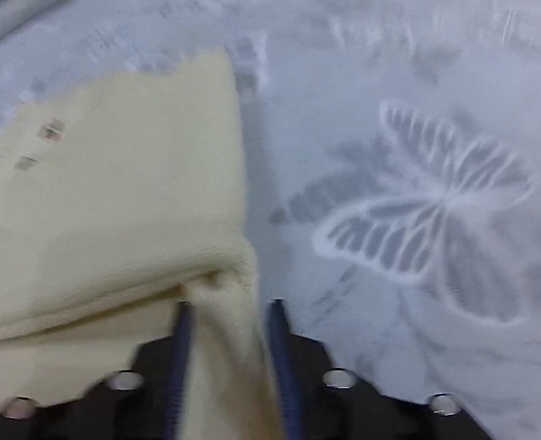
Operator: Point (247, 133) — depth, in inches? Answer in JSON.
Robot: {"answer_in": 8.1}
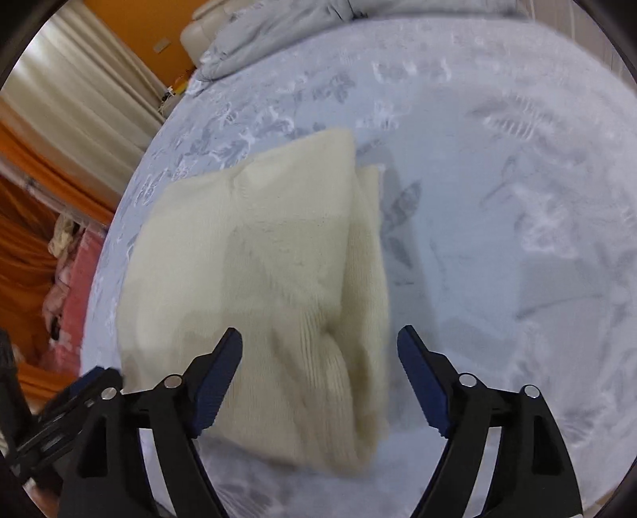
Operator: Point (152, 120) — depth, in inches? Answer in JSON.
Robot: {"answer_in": 48.8}
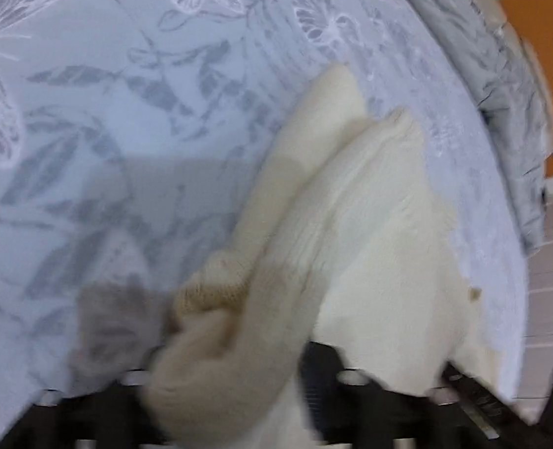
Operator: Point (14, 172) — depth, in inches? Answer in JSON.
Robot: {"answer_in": 3.3}
